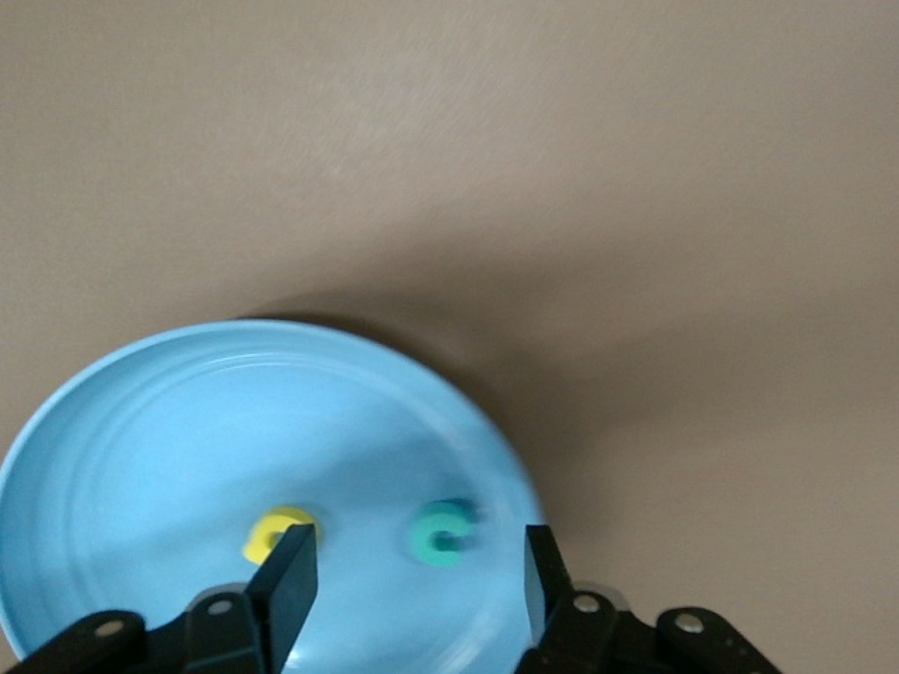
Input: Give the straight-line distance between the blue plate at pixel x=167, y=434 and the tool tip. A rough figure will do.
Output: 11 centimetres.
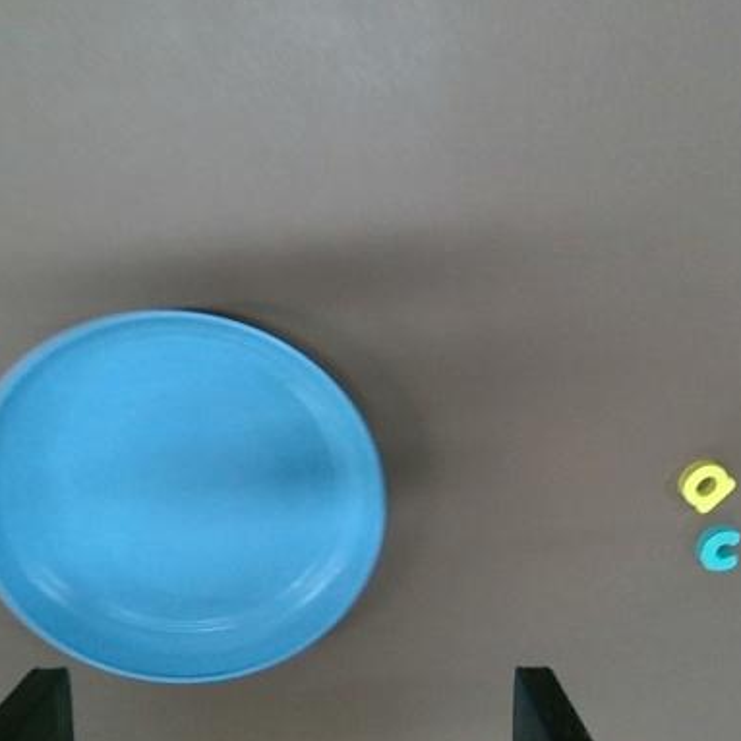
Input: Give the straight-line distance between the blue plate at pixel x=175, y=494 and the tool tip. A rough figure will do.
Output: 22 centimetres.
